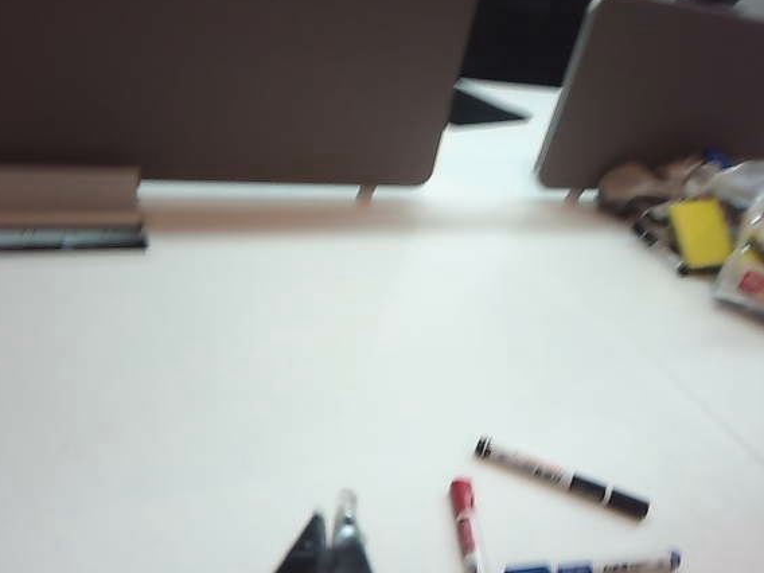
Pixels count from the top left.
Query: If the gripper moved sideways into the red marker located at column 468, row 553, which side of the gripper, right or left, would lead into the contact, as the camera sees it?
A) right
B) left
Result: A
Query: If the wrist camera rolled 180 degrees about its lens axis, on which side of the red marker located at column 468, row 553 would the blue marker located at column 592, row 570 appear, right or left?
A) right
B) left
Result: B
